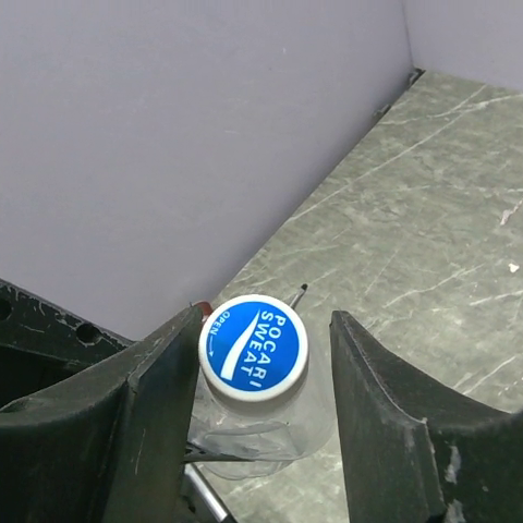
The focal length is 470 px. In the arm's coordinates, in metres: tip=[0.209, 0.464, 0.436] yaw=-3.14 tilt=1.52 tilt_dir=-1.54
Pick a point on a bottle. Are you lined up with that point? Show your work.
Bottle: at (262, 420)
Going straight down, the gripper lands at: (457, 516)
Gap right in the image ≈ 0.003 m
Gap up in the image ≈ -0.033 m (measured in the arm's xy plane; from this camera angle, the point appears above the landing spot)
Image right, in the arm's axes = (cos(yaw), sin(yaw)) = (cos(-3.14), sin(-3.14)) = (-1.000, -0.002)
Image up, in the arm's axes = (-sin(yaw), cos(yaw)) = (0.002, -1.000)
Move = gap right × image right + gap up × image up = 0.003 × (-1.000, -0.002) + (-0.033) × (0.002, -1.000) = (-0.003, 0.033) m
Goal = tip + move = (0.209, 0.464) + (-0.003, 0.033) = (0.206, 0.497) m
Length of the move = √((-0.003)² + 0.033²) = 0.033 m
Lined up (within 0.02 m)? 0.033 ≥ 0.02, so no
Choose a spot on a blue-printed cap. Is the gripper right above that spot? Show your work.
Blue-printed cap: at (252, 337)
Going straight down, the gripper lands at: (457, 516)
Gap right in the image ≈ 0.007 m (measured in the arm's xy plane; from this camera angle, the point appears left of the landing spot)
Gap up in the image ≈ -0.017 m (measured in the arm's xy plane; from this camera angle, the point appears above the landing spot)
Image right, in the arm's axes = (cos(yaw), sin(yaw)) = (cos(-3.14), sin(-3.14)) = (-1.000, -0.002)
Image up, in the arm's axes = (-sin(yaw), cos(yaw)) = (0.002, -1.000)
Move = gap right × image right + gap up × image up = 0.007 × (-1.000, -0.002) + (-0.017) × (0.002, -1.000) = (-0.007, 0.017) m
Goal = tip + move = (0.209, 0.464) + (-0.007, 0.017) = (0.202, 0.481) m
Length of the move = √((-0.007)² + 0.017²) = 0.018 m
Lined up (within 0.02 m)? 0.018 < 0.02, so yes
